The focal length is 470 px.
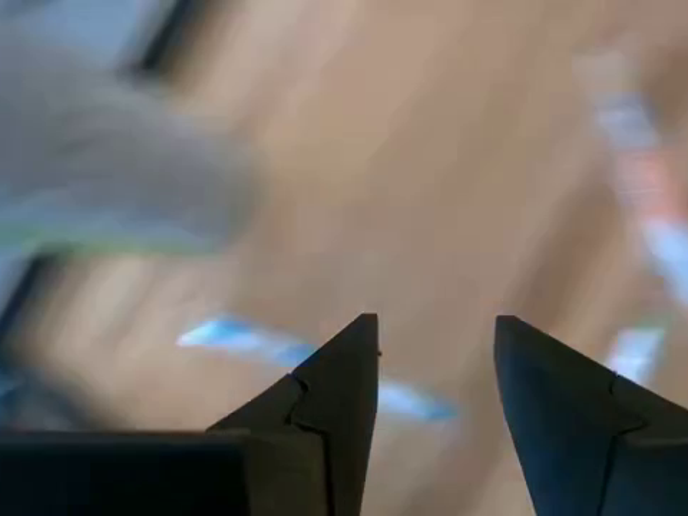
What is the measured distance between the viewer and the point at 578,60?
0.303 m

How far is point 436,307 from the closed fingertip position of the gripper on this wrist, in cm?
21.5

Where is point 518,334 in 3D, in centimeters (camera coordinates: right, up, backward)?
(3.5, -1.5, -9.0)

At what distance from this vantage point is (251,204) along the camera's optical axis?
0.360m

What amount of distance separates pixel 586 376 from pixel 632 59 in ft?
1.023

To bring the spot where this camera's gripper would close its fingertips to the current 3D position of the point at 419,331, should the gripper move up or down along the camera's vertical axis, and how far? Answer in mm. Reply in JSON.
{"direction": "down", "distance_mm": 31}

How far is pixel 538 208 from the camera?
30.3 centimetres

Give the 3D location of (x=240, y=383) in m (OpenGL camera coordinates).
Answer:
(-0.076, -0.093, -0.353)

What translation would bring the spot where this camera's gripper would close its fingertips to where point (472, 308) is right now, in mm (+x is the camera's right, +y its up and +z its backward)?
(67, -15, -203)

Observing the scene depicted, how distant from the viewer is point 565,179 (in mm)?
300

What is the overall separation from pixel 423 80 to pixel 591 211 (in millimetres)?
149

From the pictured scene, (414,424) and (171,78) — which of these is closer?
(414,424)

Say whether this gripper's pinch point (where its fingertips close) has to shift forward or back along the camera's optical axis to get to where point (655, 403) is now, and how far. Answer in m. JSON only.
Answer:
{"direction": "back", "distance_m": 0.046}

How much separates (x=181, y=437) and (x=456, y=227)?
0.297 m

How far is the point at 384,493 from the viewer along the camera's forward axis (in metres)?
0.318

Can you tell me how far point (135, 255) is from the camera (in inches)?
15.10

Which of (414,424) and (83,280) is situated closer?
(414,424)

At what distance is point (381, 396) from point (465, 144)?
18.6 cm

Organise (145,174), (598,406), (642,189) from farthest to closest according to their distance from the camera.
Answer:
(642,189)
(145,174)
(598,406)

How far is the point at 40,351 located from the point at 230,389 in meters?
0.169

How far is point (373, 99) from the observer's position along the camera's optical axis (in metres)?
0.340

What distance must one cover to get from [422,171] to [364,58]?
3.81 inches

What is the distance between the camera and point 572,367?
0.242 feet

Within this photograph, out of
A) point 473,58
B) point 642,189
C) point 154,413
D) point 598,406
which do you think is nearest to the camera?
point 598,406

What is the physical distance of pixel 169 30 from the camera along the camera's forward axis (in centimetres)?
37.2

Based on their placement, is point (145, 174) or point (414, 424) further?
point (414, 424)

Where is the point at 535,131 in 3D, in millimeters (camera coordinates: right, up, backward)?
(132, 87, -308)
